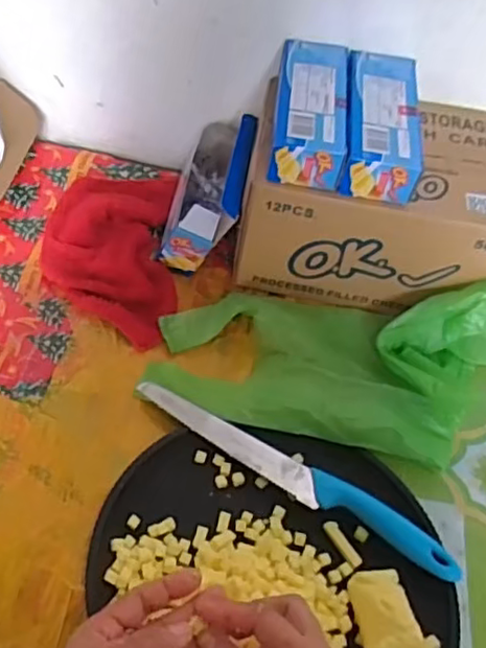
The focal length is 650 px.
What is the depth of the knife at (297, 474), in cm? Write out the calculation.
Edges: (139, 392), (458, 567)
Actual size across the view ≈ 32.6 cm
Apparent size = √((458 − 139)² + (567 − 392)²) = 364 px
Distance = focal length × actual size ÷ apparent size = 650 × 32.6 ÷ 364 = 58.2 cm
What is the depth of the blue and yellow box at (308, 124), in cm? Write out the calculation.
Edges: (320, 43), (305, 187)
Actual size across the view ≈ 14.5 cm
Apparent size = √((320 − 305)² + (187 − 43)²) = 145 px
Distance = focal length × actual size ÷ apparent size = 650 × 14.5 ÷ 145 = 65.0 cm
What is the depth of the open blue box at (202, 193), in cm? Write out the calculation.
Edges: (243, 114), (194, 272)
Actual size across the view ≈ 19.0 cm
Apparent size = √((243 − 194)² + (272 − 114)²) = 165 px
Distance = focal length × actual size ÷ apparent size = 650 × 19.0 ÷ 165 = 74.8 cm
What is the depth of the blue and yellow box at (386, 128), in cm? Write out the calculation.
Edges: (389, 54), (379, 200)
Actual size across the view ≈ 14.5 cm
Apparent size = √((389 − 379)² + (200 − 54)²) = 146 px
Distance = focal length × actual size ÷ apparent size = 650 × 14.5 ÷ 146 = 64.6 cm
